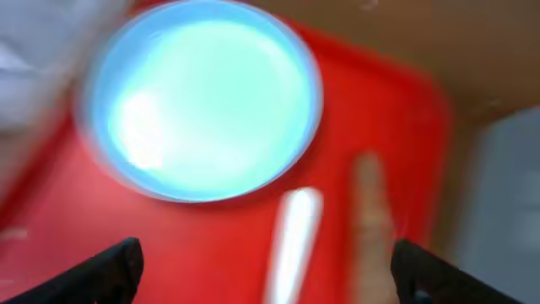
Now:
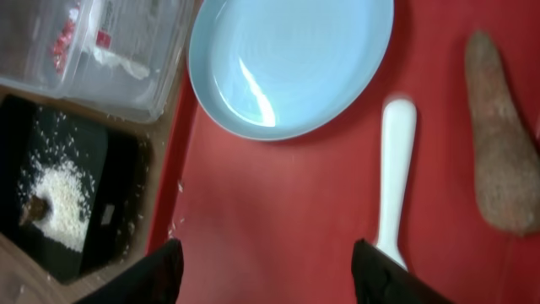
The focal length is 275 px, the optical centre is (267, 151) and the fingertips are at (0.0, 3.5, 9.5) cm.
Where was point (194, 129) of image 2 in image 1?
[61, 163]
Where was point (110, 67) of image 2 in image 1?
out of view
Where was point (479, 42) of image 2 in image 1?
[367, 163]
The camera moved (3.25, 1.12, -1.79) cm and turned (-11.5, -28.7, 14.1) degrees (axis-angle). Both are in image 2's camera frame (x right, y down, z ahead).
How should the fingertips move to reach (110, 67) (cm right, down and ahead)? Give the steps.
Same point in image 1: out of view, so can't triangulate
Depth by eye ≈ 25.1 cm
Right of the camera ≈ -14.4 cm
Down from the camera ≈ -7.8 cm
From the fingertips = (right, down, depth) - fingertips = (-14.4, -7.8, 25.1) - (0.0, 3.5, 9.5) = (-14.4, -11.3, 15.6) cm
Would closing now pinch that exact spot? no
